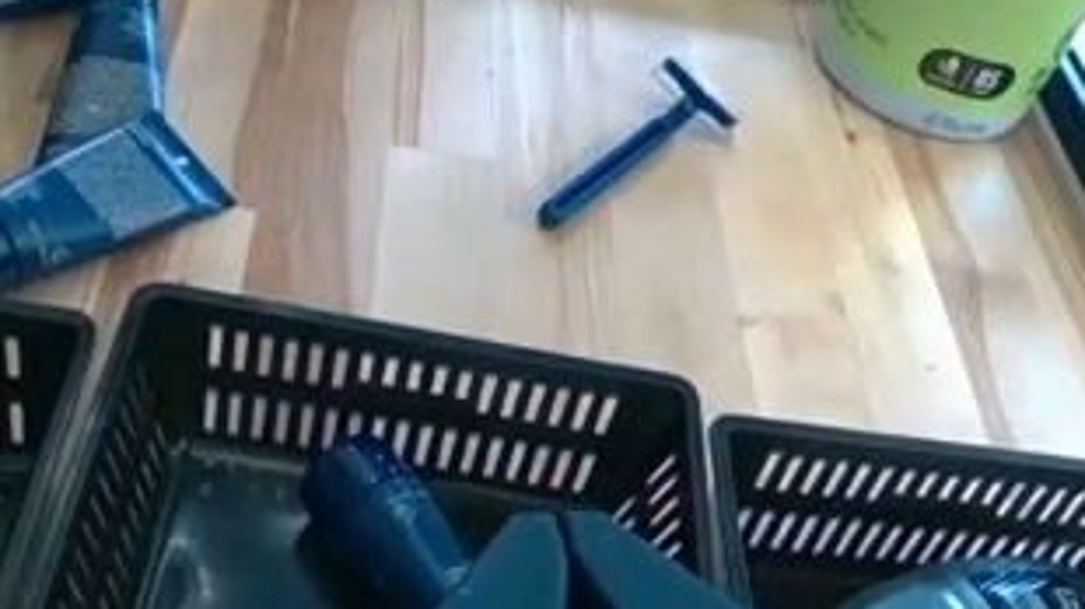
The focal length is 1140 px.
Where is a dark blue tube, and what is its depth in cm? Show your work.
Position in the image: (386, 533)
Opposite edges: (343, 566), (425, 484)
Apparent size = sqrt((425 - 343)^2 + (566 - 484)^2) = 116 px
Real size ≈ 3.0 cm
Depth = focal length * real size / apparent size = 1140 * 3.0 / 116 = 29.5 cm
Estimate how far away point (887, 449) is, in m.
0.313
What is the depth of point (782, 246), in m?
0.442
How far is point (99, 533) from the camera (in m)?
0.273
